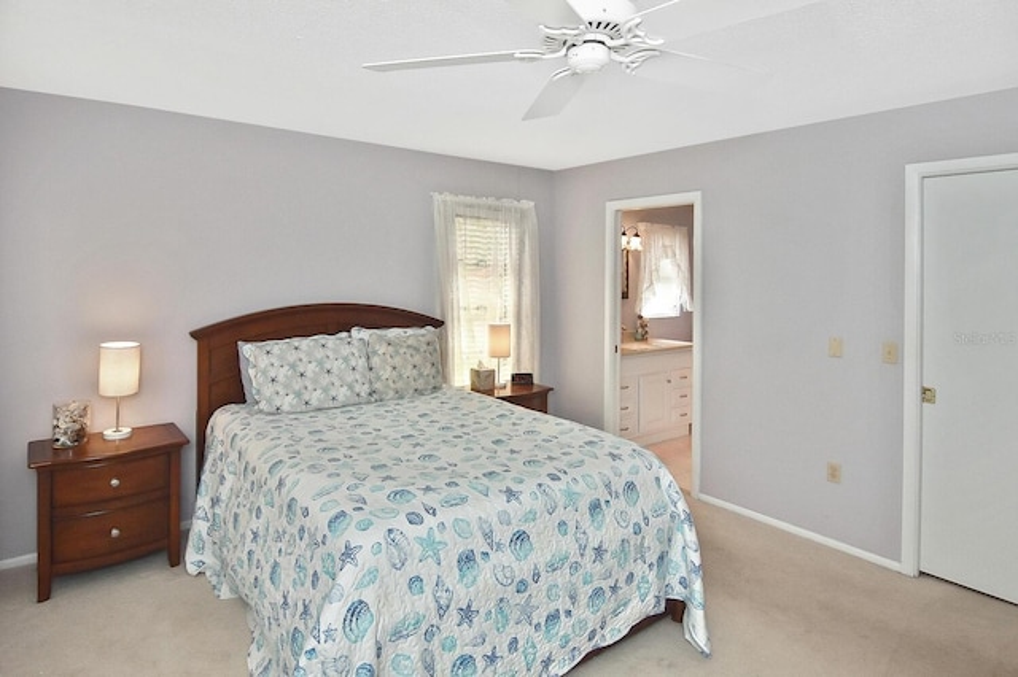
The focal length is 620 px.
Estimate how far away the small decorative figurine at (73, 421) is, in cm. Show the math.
Edges: (70, 401), (70, 448)
Actual span ≈ 22.9 cm
Span in the image = 448 - 401 = 47 px
Depth = focal length × actual span / span in the image = 620 × 22.9 / 47 = 302.1 cm
